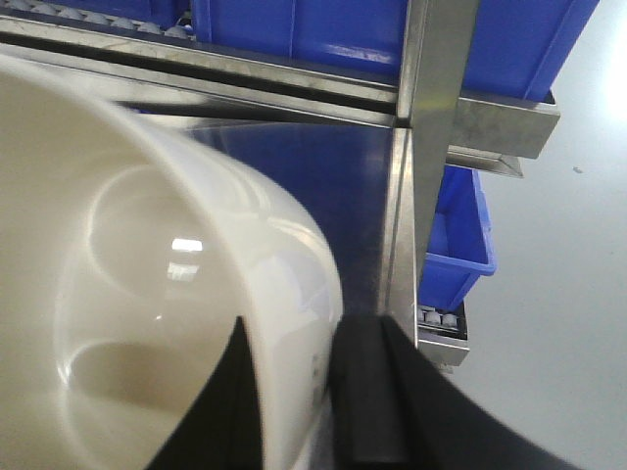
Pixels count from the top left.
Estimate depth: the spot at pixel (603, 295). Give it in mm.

1230 millimetres from the camera.

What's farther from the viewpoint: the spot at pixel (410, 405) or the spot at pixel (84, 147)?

The spot at pixel (84, 147) lies farther out.

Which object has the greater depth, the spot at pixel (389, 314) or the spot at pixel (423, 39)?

Farther: the spot at pixel (423, 39)

